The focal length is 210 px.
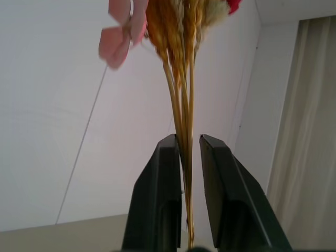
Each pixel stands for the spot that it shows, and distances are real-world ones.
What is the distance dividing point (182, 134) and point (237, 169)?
30 millimetres

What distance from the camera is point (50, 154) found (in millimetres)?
521

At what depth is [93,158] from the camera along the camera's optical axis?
0.633 metres

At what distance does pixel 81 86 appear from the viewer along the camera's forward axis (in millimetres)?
560

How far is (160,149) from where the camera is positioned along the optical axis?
0.080 m

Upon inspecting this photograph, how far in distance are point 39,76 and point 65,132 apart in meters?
0.153

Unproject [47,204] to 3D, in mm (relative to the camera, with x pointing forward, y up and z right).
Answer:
(536, -203, -320)

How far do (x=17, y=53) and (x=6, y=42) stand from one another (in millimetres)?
25

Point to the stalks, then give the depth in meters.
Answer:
(184, 136), 0.092 meters

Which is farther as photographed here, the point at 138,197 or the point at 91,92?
the point at 91,92

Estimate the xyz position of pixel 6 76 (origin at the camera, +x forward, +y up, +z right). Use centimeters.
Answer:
(42.0, 10.7, -33.8)

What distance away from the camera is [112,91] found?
648mm

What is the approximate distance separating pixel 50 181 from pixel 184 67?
56.3 centimetres

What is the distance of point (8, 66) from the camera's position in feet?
1.378

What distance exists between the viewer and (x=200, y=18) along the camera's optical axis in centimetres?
10.1

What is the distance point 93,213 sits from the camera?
2.194 feet

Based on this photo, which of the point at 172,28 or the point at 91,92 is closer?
the point at 172,28

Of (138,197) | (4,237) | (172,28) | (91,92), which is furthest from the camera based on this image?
(91,92)
